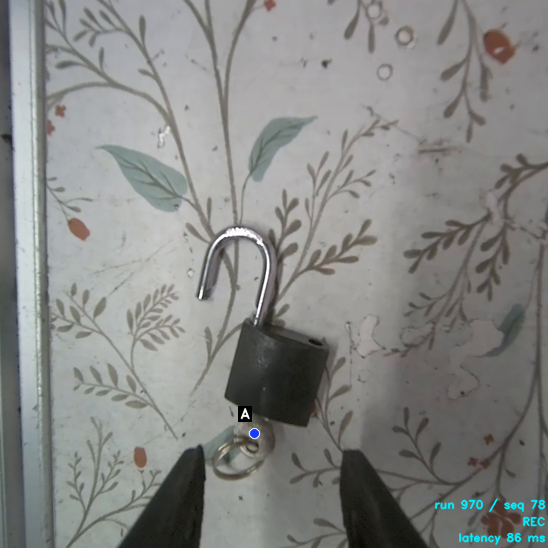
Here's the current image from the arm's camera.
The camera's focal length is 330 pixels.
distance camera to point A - 13 centimetres
